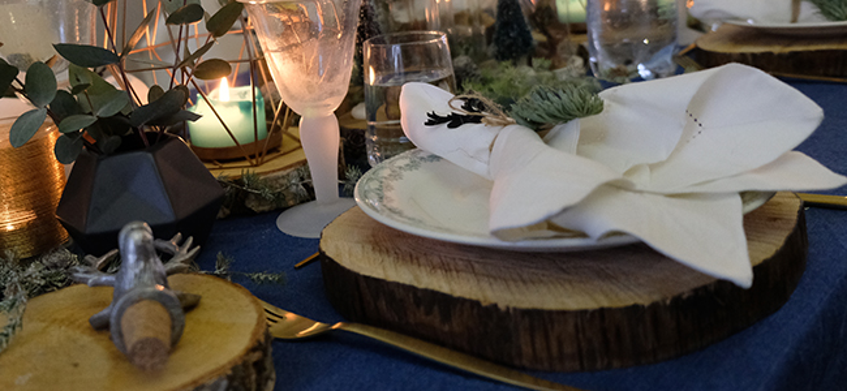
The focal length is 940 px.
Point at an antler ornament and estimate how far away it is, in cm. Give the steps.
Location: (142, 295)
Edge pixels: (138, 222), (146, 369)
Apparent size = √((146 - 138)² + (369 - 222)²) = 147 px
Physical size ≈ 8.1 cm
Depth = focal length · physical size / apparent size = 940 · 8.1 / 147 = 51.8 cm
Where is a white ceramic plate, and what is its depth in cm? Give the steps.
Location: (456, 205)
Edge pixels: (358, 189), (765, 201)
Apparent size = √((765 - 358)² + (201 - 189)²) = 407 px
Physical size ≈ 27.4 cm
Depth = focal length · physical size / apparent size = 940 · 27.4 / 407 = 63.3 cm
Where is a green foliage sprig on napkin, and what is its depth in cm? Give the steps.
Location: (537, 93)
Edge pixels: (464, 82), (602, 104)
Apparent size = √((602 - 464)² + (104 - 82)²) = 140 px
Physical size ≈ 10.0 cm
Depth = focal length · physical size / apparent size = 940 · 10.0 / 140 = 67.1 cm
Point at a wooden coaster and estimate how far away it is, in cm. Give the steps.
Location: (555, 295)
Edge pixels: (329, 291), (790, 295)
Apparent size = √((790 - 329)² + (295 - 291)²) = 461 px
Physical size ≈ 26.3 cm
Depth = focal length · physical size / apparent size = 940 · 26.3 / 461 = 53.6 cm
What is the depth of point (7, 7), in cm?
66.5
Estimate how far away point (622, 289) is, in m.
0.53
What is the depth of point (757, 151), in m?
0.58
